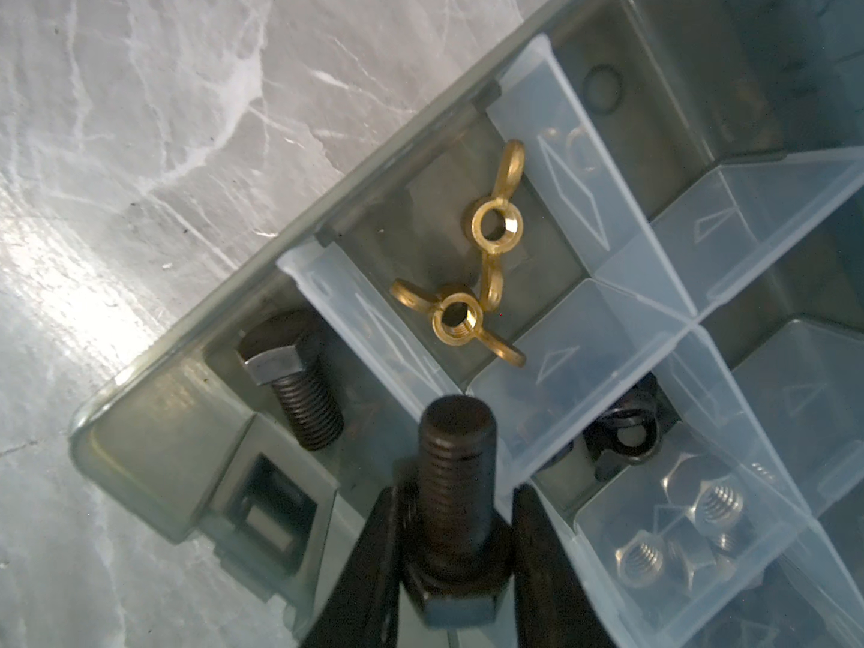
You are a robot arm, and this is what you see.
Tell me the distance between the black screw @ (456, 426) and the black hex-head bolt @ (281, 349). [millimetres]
The distance is about 62 mm.

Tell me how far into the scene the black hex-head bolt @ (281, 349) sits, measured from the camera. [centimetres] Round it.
Maybe 11 cm.

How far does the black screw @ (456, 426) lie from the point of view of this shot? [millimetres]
Roughly 74 mm from the viewpoint.

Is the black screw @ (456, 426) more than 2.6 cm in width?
No

